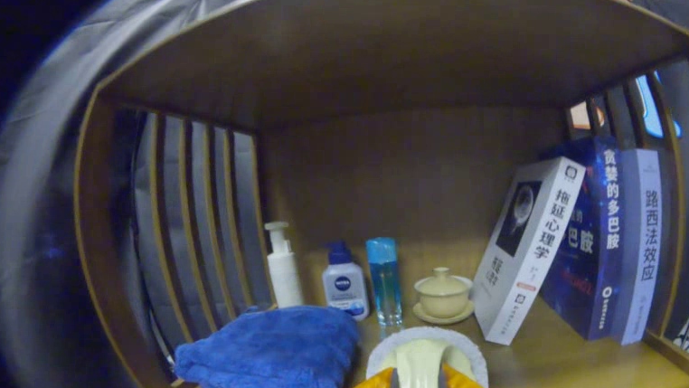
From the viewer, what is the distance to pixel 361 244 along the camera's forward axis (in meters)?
0.480

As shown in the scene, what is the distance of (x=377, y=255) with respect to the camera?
14.84 inches

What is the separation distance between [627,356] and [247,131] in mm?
652

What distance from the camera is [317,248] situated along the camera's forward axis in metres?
0.498

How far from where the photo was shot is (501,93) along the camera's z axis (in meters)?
0.376

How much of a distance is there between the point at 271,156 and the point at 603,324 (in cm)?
58.6

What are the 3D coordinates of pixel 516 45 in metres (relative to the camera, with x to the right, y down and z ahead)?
(0.154, -0.189, 0.230)

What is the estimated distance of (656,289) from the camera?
0.526 ft

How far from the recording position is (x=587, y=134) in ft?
1.131

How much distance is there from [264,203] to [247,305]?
20.1 cm

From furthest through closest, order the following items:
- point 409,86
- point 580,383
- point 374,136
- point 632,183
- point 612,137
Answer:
point 374,136, point 409,86, point 612,137, point 632,183, point 580,383

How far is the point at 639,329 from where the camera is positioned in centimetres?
16.6

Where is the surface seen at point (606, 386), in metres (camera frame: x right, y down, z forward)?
(0.226, 0.187, 0.126)

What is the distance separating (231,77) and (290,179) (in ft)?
0.865

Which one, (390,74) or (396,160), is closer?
(390,74)

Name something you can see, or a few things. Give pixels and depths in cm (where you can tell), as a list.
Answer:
- white pump bottle (282,266): 42.7 cm
- folded blue towel (273,356): 22.4 cm
- wooden countertop (583,384): 14.3 cm
- clear blue bottle (383,279)
- small blue-capped bottle (344,282): 41.0 cm
- saucer (434,320): 34.5 cm

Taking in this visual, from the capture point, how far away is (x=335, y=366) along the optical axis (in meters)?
0.223

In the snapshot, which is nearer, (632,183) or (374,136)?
(632,183)
